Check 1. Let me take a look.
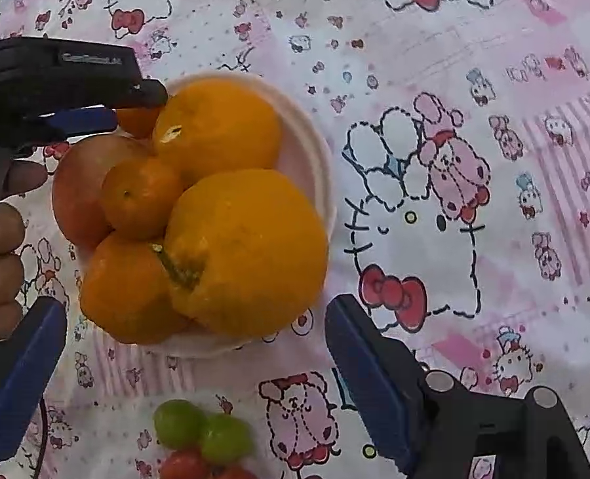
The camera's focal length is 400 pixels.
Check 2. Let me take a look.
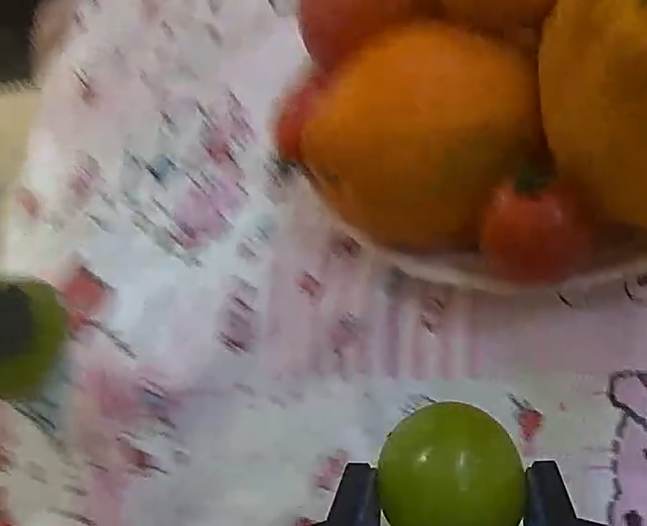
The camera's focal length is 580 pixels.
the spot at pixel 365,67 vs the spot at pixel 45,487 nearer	spot at pixel 365,67
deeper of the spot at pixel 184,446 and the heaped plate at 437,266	spot at pixel 184,446
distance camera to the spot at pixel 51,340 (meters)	0.141
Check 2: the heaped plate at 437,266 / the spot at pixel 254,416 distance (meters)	0.091
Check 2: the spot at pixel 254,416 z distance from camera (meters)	0.214
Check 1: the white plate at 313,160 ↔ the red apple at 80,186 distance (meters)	0.145
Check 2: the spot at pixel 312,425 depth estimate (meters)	0.202
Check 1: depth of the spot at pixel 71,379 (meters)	0.273
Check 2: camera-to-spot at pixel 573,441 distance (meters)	0.159
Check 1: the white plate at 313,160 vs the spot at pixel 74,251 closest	white plate at 313,160
